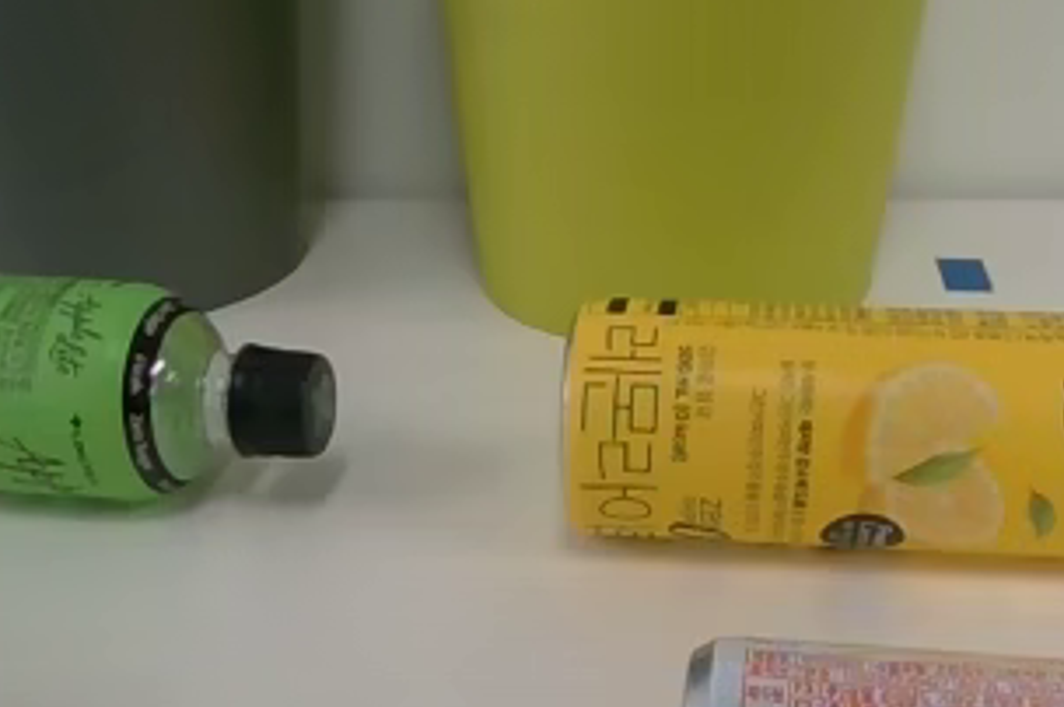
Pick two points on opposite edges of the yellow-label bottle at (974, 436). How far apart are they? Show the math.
Physical size ≈ 6.1 cm
Opposite edges: (969, 551), (981, 313)
Size in pixels = √((981 - 969)² + (551 - 313)²) = 238 px
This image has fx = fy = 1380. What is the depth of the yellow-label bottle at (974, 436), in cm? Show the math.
Distance from the camera = focal length · physical size / size in pixels = 1380 · 6.1 / 238 = 35.4 cm
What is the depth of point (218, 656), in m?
0.343
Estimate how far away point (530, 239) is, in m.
0.502
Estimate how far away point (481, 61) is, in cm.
47.6
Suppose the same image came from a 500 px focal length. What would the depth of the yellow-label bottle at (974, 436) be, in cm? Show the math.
Distance from the camera = focal length · physical size / size in pixels = 500 · 6.1 / 238 = 12.8 cm
